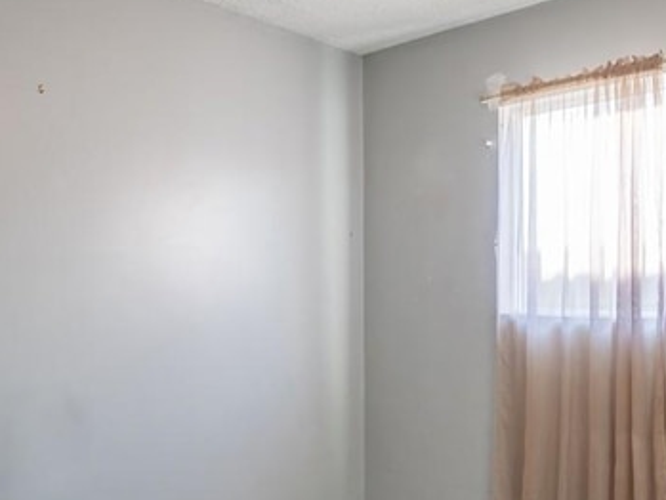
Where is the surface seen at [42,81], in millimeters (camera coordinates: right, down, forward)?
(-997, -580, 2588)

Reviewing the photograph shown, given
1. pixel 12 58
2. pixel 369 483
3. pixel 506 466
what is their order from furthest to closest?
pixel 369 483 > pixel 506 466 > pixel 12 58

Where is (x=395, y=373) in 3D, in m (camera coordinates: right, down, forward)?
(0.30, 0.59, 3.52)

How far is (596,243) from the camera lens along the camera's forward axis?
2.76 meters

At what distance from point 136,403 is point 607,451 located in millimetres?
1780

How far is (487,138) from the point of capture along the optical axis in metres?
3.19

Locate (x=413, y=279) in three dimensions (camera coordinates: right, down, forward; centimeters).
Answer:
(38, 14, 347)

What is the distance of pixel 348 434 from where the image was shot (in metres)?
3.59

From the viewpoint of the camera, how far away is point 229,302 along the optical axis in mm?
3112

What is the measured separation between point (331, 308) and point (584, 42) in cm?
162

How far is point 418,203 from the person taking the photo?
11.3 feet

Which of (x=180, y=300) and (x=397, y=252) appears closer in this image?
(x=180, y=300)

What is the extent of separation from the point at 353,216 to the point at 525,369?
46.1 inches

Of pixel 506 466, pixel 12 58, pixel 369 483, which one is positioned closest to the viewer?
pixel 12 58

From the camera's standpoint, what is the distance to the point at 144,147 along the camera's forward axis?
2.85 m

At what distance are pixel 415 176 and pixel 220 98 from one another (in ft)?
3.18

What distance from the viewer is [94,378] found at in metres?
2.67

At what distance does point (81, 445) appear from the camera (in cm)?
262

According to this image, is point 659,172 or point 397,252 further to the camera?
point 397,252

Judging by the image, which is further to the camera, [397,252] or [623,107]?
[397,252]

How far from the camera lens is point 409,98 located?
351cm

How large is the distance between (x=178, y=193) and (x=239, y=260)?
40 cm

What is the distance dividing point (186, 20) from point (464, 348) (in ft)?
5.95
